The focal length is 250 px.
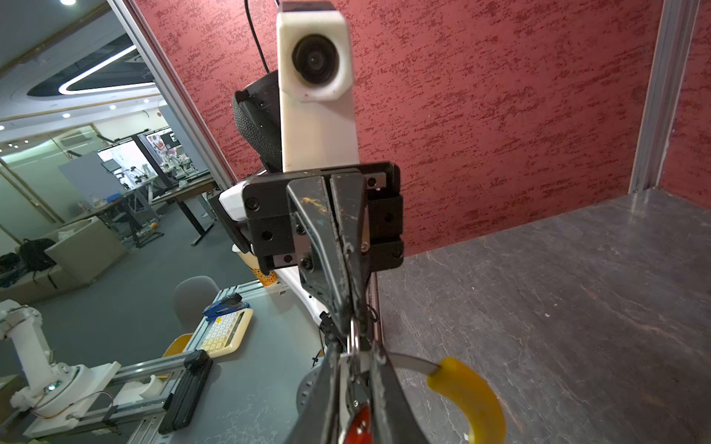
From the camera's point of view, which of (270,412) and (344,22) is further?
(270,412)

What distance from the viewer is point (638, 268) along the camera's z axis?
46.9 centimetres

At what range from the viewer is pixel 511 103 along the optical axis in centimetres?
57.5

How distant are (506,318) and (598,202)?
16.39 inches

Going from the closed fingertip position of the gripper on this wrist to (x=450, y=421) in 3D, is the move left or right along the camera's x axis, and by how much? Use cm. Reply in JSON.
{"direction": "right", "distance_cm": 15.6}

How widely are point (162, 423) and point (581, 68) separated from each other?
1.161 meters

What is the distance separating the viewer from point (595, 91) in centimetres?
56.0

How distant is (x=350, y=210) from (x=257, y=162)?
606 millimetres

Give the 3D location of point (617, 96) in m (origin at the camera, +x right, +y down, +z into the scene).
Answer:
(0.604, -0.251, 0.564)

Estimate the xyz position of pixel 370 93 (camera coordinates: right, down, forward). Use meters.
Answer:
(0.045, -0.263, 0.575)

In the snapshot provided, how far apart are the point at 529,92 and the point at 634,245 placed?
36.7cm

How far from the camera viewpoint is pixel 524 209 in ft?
2.300

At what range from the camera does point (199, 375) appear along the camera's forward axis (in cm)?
60.4

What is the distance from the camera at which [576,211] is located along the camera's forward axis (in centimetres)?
63.3

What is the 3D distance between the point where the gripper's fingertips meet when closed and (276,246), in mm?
93

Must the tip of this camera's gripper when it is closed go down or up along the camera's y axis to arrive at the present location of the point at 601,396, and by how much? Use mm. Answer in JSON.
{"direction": "down", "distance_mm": 188}

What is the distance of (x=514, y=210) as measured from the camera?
27.64 inches

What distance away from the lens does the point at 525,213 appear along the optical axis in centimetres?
70.6

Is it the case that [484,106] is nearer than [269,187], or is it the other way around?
[269,187]

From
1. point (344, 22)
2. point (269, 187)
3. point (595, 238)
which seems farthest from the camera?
point (595, 238)

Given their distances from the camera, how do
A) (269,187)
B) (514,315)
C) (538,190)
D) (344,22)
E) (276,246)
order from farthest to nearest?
(538,190) → (514,315) → (276,246) → (269,187) → (344,22)

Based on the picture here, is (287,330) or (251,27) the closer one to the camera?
(251,27)

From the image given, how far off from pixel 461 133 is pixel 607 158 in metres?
0.380

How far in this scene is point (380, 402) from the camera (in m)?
0.063

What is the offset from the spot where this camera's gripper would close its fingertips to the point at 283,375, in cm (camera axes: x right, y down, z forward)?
(-14.8, 28.0, 45.7)

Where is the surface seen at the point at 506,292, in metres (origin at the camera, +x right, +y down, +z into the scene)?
(0.327, 0.151, 0.525)

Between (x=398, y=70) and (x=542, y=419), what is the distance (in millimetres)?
625
